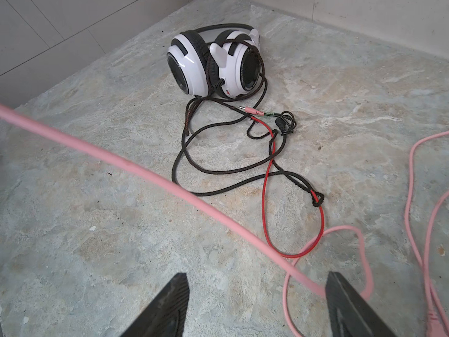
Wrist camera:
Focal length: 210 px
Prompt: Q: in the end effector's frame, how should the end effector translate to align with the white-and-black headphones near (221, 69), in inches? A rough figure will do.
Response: 2 to the left and 3 up

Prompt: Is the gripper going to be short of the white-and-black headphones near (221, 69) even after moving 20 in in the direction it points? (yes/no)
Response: no

